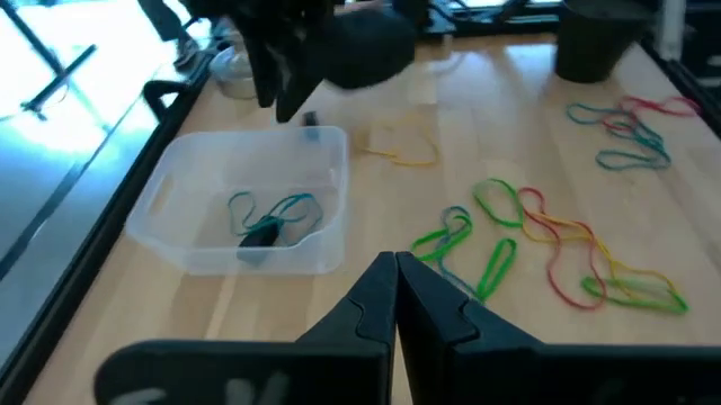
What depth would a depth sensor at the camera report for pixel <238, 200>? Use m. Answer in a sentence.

The depth is 0.44 metres.

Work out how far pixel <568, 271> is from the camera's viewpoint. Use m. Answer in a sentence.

Pixel <568, 271> sits about 0.34 metres away.

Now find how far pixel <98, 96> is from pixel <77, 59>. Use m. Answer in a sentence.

I get 0.71 metres.

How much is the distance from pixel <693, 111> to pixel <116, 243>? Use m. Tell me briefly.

Roughly 0.73 metres in a straight line.

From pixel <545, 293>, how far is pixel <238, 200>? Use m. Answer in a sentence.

My estimate is 0.35 metres.

